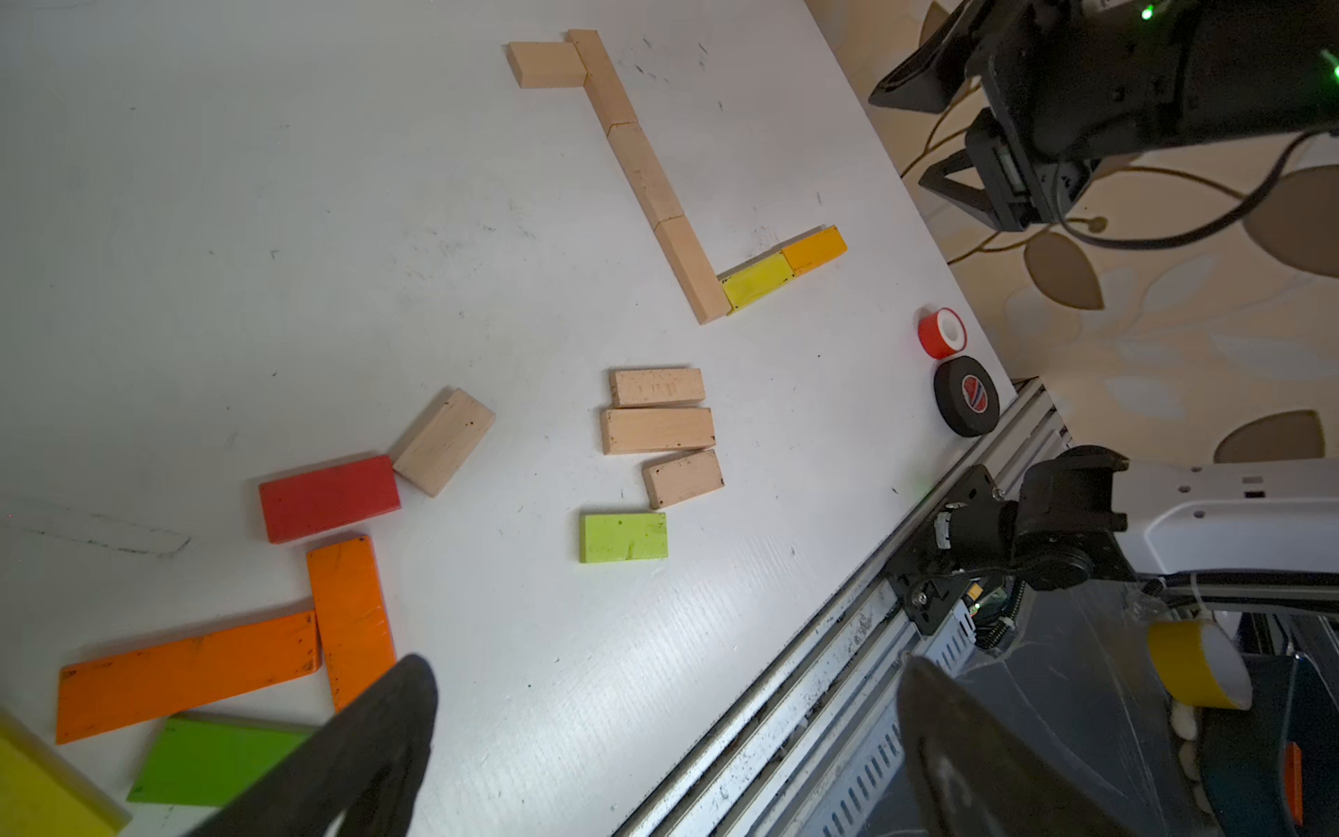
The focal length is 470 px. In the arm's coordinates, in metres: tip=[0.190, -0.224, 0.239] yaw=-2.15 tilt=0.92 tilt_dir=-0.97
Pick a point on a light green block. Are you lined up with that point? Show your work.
Light green block: pixel (622, 538)
Spot straight below the gripper: (502, 628)
Error right in the picture ≈ 0.069 m
Error up in the picture ≈ 0.051 m
Picture right, in the arm's axes = (cos(yaw), sin(yaw)) = (cos(-2.15), sin(-2.15)) = (-0.547, -0.837)
Picture up, in the arm's axes = (-sin(yaw), cos(yaw)) = (0.837, -0.547)
Move = error right * picture right + error up * picture up = 0.069 * (-0.547, -0.837) + 0.051 * (0.837, -0.547) = (0.005, -0.086) m
Target = tip + move = (0.190, -0.224) + (0.005, -0.086) = (0.195, -0.310) m
Distance to move = sqrt(0.005^2 + (-0.086)^2) = 0.086 m
Lined up (within 0.02 m)? 0.086 >= 0.02, so no
